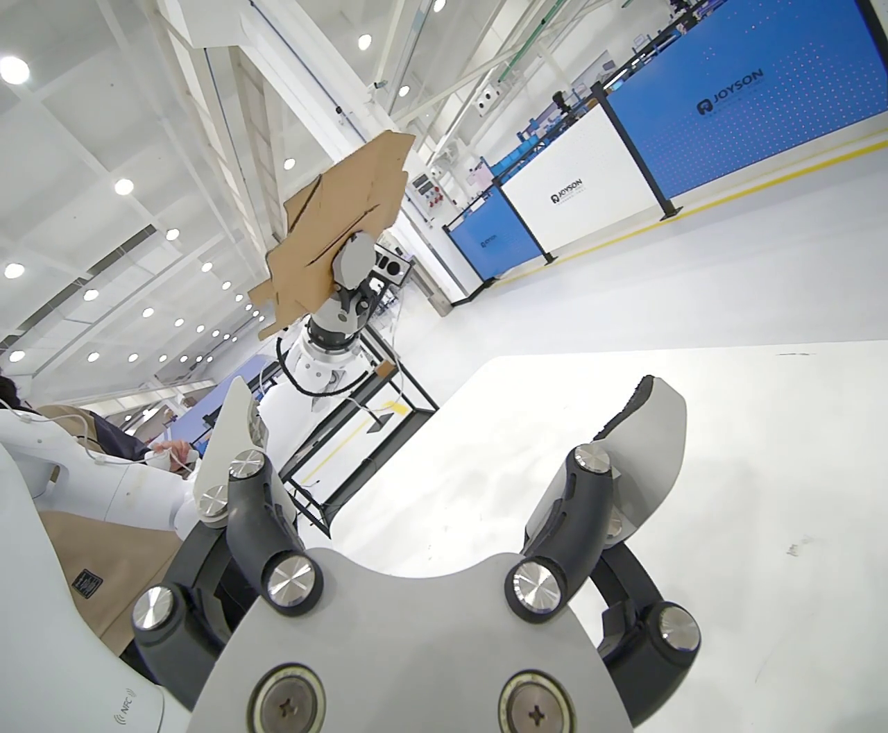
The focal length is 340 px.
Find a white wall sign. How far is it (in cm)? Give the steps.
Pixel: (584, 184)
Opposite edges: (522, 217), (628, 154)
Span in the image = sqrt((628 - 522)^2 + (217 - 154)^2) = 123 px
Real span ≈ 102.2 cm
Depth = focal length * real span / span in the image = 340 * 102.2 / 123 = 282.5 cm
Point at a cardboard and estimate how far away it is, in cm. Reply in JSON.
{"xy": [359, 194], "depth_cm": 26.6}
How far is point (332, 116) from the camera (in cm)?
294.6
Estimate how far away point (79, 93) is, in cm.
228.4
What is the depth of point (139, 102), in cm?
271.4
